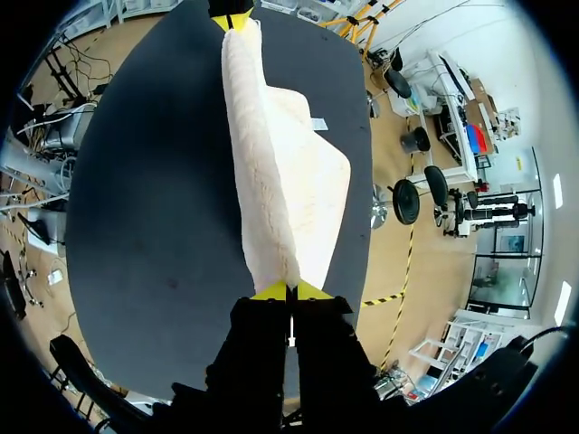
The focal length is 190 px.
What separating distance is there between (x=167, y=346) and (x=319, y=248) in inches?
14.62

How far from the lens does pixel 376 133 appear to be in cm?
158.4

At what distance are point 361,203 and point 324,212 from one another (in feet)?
0.365

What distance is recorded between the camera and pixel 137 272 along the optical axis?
236mm

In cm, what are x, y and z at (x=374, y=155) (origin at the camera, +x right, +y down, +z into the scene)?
(72.6, -52.7, 154.3)

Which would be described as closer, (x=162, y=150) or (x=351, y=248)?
(x=162, y=150)

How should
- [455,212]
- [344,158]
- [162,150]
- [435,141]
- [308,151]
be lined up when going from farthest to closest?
[435,141], [455,212], [344,158], [308,151], [162,150]

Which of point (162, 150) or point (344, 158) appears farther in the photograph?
point (344, 158)

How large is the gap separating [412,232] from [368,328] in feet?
3.458

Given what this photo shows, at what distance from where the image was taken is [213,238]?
296mm

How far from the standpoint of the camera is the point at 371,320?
1.433m

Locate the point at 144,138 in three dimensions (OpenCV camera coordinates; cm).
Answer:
(-27.2, -13.7, 24.7)

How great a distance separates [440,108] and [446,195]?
6.927 ft

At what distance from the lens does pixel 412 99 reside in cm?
153.8

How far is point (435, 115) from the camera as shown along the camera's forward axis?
7.106 ft

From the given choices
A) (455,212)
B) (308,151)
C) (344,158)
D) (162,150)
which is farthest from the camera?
(455,212)

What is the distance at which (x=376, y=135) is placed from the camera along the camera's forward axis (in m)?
1.579

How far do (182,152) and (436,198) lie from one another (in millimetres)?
1454

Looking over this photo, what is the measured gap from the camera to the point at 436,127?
2.254 meters

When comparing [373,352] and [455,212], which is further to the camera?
[455,212]

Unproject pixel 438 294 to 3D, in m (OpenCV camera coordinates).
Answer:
(2.111, 1.175, 2.005)

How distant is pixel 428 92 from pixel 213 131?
3.204 metres

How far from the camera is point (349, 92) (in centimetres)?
43.9
